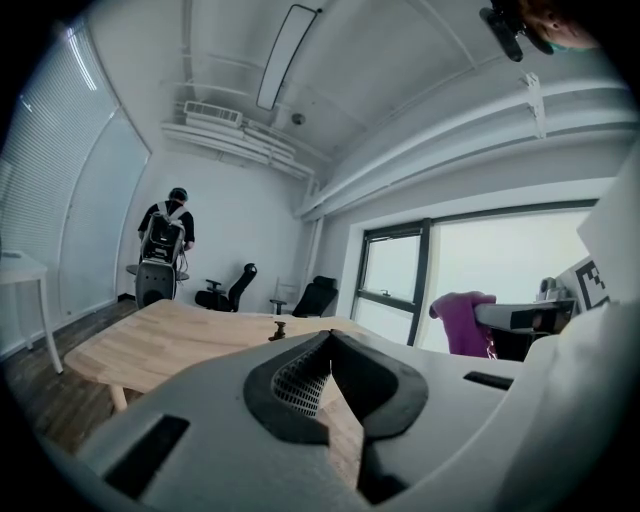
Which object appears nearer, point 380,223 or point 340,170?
point 380,223

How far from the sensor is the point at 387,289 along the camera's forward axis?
171.0 cm

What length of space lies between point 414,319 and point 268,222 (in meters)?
2.522

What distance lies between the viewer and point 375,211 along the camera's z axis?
1.653 metres

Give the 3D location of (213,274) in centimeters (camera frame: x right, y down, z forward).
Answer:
(-173.6, 27.6, 202.8)

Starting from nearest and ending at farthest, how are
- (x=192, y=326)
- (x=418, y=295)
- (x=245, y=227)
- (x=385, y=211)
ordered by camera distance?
(x=192, y=326) < (x=418, y=295) < (x=385, y=211) < (x=245, y=227)

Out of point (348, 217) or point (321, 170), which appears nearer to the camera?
point (348, 217)

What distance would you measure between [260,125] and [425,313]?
3310 millimetres

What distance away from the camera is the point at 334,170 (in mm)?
2436

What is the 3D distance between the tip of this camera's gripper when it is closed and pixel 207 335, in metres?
0.714

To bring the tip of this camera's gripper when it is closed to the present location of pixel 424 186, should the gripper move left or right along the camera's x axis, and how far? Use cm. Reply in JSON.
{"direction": "right", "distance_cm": 87.5}

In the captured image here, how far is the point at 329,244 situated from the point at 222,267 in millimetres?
1744

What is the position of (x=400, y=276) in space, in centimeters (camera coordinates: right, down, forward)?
(84.1, 22.3, 159.5)

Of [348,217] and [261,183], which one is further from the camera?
[261,183]

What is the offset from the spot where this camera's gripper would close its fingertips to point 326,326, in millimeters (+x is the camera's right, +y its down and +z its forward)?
(-2, 421, 863)

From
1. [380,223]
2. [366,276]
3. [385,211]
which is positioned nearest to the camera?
[385,211]

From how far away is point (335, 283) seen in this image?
6.700 feet

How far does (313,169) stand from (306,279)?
2.028 metres

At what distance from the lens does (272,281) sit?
2520 millimetres

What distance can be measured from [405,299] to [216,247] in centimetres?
268.8

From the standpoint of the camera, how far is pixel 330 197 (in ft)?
6.514

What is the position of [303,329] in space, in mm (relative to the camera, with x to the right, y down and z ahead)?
(-132, 436, 849)

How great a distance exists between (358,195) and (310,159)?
1666 mm

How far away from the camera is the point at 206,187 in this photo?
6.441ft

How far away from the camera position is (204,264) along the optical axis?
1.958 m

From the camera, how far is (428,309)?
1226mm

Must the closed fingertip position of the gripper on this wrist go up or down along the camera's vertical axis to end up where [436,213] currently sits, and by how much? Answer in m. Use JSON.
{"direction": "up", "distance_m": 0.456}
